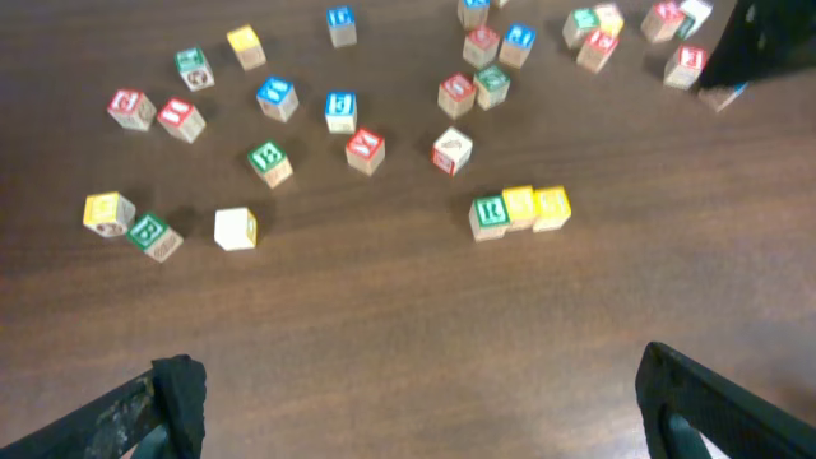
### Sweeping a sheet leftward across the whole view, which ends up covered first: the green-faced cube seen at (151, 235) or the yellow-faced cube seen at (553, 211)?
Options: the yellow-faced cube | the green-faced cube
the yellow-faced cube

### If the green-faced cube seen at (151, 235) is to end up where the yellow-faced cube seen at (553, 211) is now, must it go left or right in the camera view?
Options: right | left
right

